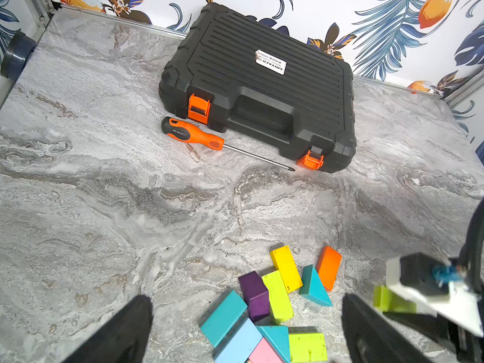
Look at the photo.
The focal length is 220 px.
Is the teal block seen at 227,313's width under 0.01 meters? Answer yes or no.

No

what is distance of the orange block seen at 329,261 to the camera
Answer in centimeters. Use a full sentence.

Seen from the camera, the orange block seen at 329,261 lies at a depth of 35.7 centimeters.

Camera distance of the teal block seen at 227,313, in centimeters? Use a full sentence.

The distance from the camera to the teal block seen at 227,313 is 28.9 centimeters.

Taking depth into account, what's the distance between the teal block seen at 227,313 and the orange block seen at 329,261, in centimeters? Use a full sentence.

Between the teal block seen at 227,313 and the orange block seen at 329,261, the distance is 17.9 centimeters.

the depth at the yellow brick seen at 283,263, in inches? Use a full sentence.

The distance from the camera to the yellow brick seen at 283,263 is 13.3 inches.

